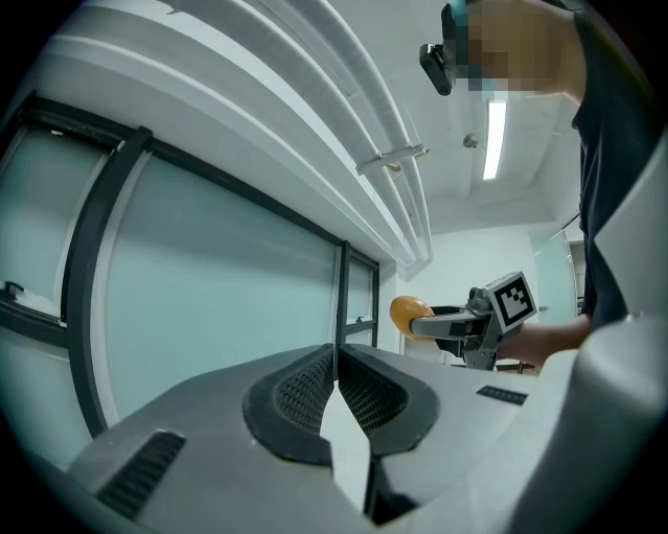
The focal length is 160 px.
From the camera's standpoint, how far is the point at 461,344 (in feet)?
0.687

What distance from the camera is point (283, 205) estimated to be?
1.043m

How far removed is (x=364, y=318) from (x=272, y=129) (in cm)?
208.2

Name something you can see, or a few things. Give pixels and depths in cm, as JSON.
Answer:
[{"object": "fruit", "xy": [410, 311], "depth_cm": 23.1}]

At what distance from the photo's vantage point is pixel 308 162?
866 millimetres

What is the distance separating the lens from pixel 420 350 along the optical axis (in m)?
2.493

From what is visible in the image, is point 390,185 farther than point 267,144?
Yes

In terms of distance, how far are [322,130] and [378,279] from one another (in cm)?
197.0

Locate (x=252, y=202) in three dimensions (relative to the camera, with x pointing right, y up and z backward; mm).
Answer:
(-527, 419, -911)

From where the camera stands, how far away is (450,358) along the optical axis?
2119mm

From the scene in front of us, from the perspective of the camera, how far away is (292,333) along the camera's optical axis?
3.570 feet

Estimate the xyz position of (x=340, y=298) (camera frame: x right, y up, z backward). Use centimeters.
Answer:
(6.0, -30.2, -149.1)

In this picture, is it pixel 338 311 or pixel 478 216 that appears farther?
pixel 478 216

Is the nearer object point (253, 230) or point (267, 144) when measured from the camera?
point (267, 144)

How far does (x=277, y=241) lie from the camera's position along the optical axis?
3.464 feet

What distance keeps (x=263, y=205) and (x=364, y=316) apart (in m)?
1.750

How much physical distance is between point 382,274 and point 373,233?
869 mm

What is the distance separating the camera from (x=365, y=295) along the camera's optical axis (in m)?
2.103
